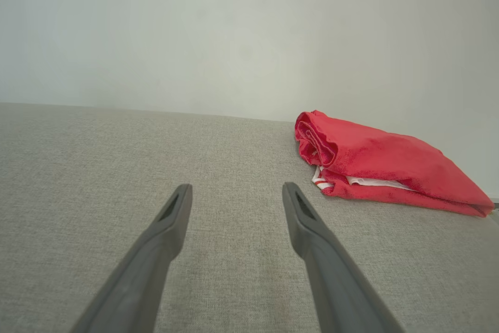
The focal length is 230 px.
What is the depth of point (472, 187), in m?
0.250
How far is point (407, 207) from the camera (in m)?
0.234
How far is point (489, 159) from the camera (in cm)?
61.8
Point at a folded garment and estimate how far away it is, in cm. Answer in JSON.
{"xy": [383, 162], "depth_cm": 23.9}
